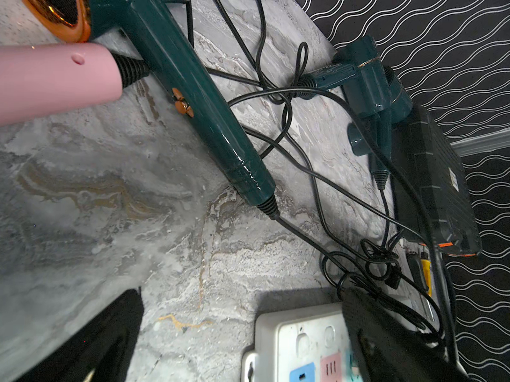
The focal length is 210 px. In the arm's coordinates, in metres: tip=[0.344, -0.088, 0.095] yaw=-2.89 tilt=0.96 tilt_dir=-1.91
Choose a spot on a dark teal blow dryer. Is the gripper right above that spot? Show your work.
Dark teal blow dryer: at (77, 20)
Where the gripper would land: (173, 280)
Error right in the image ≈ -0.081 m
Error up in the image ≈ 0.142 m
Image right, in the arm's axes = (cos(yaw), sin(yaw)) = (cos(-2.89), sin(-2.89)) = (-0.969, -0.249)
Image up, in the arm's axes = (-sin(yaw), cos(yaw)) = (0.249, -0.969)
Move = error right · image right + error up · image up = -0.081 · (-0.969, -0.249) + 0.142 · (0.249, -0.969) = (0.114, -0.117) m
Target = tip + move = (0.344, -0.088) + (0.114, -0.117) = (0.458, -0.205) m
Length of the move = √(0.114² + (-0.117)²) = 0.163 m
Lined up (within 0.02 m)? 0.163 ≥ 0.02, so no
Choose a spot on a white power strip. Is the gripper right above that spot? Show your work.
White power strip: at (302, 350)
Where the gripper would land: (173, 280)
Error right in the image ≈ 0.103 m
Error up in the image ≈ -0.057 m
Image right, in the arm's axes = (cos(yaw), sin(yaw)) = (cos(-2.89), sin(-2.89)) = (-0.969, -0.249)
Image up, in the arm's axes = (-sin(yaw), cos(yaw)) = (0.249, -0.969)
Move = error right · image right + error up · image up = 0.103 · (-0.969, -0.249) + (-0.057) · (0.249, -0.969) = (-0.114, 0.030) m
Target = tip + move = (0.344, -0.088) + (-0.114, 0.030) = (0.230, -0.058) m
Length of the move = √((-0.114)² + 0.030²) = 0.118 m
Lined up (within 0.02 m)? 0.118 ≥ 0.02, so no
